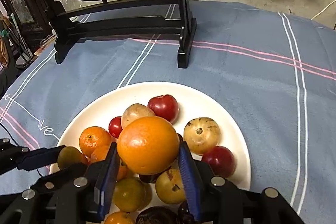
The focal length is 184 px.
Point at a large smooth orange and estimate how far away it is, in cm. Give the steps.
Pixel: (148, 144)
Endpoints: (125, 163), (173, 127)
Span in the image = √((173 − 125)² + (163 − 127)²) = 60 px
Real span ≈ 3.6 cm
Distance from the camera = focal length × real span ÷ span in the image = 184 × 3.6 ÷ 60 = 11.0 cm
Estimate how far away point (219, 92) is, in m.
0.271
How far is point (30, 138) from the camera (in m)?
0.306
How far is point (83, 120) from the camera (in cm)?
26.7
